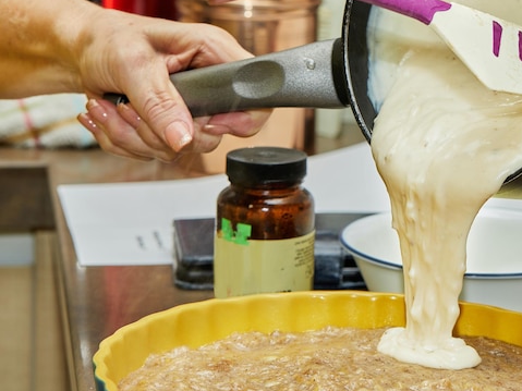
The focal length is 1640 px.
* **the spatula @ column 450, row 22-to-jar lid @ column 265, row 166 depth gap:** 14cm
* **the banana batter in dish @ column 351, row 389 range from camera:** 89cm
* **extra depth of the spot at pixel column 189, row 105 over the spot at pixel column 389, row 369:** 15cm
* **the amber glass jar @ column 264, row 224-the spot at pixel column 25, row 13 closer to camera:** the amber glass jar @ column 264, row 224
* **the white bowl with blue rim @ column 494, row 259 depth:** 113cm
